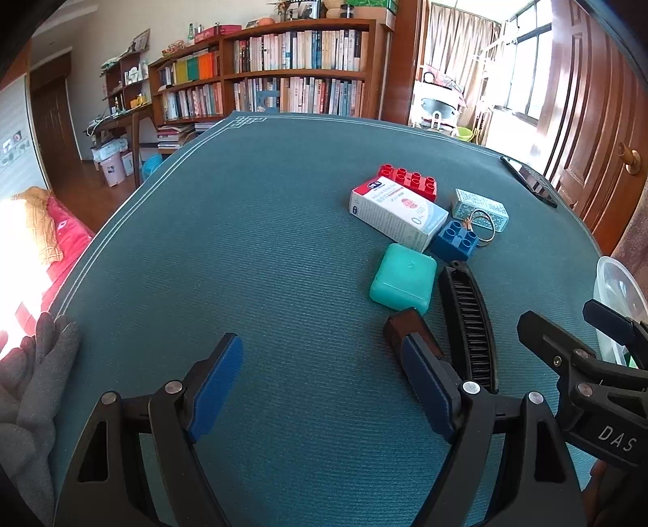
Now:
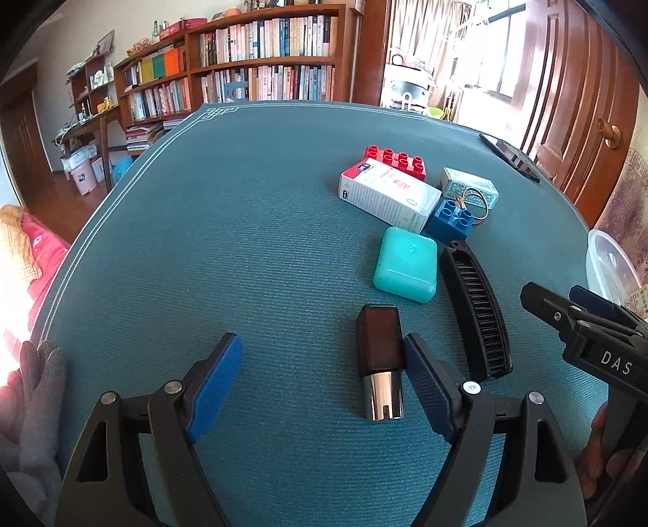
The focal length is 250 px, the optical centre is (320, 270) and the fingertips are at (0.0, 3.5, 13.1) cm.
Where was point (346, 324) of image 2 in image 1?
[339, 330]
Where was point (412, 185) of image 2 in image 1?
[419, 205]
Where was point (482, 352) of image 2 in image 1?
[468, 370]
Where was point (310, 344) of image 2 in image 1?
[304, 345]
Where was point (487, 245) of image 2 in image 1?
[489, 267]
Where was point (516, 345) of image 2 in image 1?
[506, 369]
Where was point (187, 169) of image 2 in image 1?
[210, 175]
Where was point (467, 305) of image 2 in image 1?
[458, 324]
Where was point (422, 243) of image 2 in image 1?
[421, 260]
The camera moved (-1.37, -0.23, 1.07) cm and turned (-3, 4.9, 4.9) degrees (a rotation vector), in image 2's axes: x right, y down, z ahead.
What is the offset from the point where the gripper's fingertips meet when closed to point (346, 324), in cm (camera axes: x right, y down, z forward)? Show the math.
Same point in image 1: (339, 330)
Lens distortion: small
Corrected for the turn = (339, 330) rotated by (3, -4.9, -4.9) degrees = (322, 315)
Shift in x = 322 - 346 = -24 px
Pixels from centre = 322 - 320 = 2 px
Depth = (focal length × move right - pixels from centre × move ahead) / shift = (250 × (-1.37) - 2 × 1.07) / (-24) = (-342.5 - 2.14) / (-24) = -344.64 / (-24) = 14.4 cm
Right of the camera = (x - centre x) × depth / focal length = (346 - 320) × 14.4 / 250 = 1.5 cm
Down from the camera = (y - centre y) × depth / focal length = (324 - 270) × 14.4 / 250 = 3.1 cm
From the fingertips = (right, down, depth) - fingertips = (1.5, 3.1, 14.4) - (0.0, 3.5, 13.1) = (1.5, -0.4, 1.3) cm
Between the fingers? maybe
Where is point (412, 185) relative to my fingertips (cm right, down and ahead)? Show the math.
Same point in image 1: (419, 205)
Lens distortion: small
Corrected for the turn = (419, 205) rotated by (3, -4.9, -4.9) degrees = (390, 186)
Shift in x = 390 - 412 = -22 px
Pixels from centre = 390 - 320 = 70 px
Depth = (focal length × move right - pixels from centre × move ahead) / shift = (250 × (-1.37) - 70 × 1.07) / (-22) = (-342.5 - 74.9) / (-22) = -417.4 / (-22) = 19.0 cm
Right of the camera ≈ 7.7 cm
Down from the camera ≈ -7.1 cm
From the fingertips = (right, down, depth) - fingertips = (7.7, -7.1, 19.0) - (0.0, 3.5, 13.1) = (7.7, -10.6, 5.9) cm
Between the fingers? no
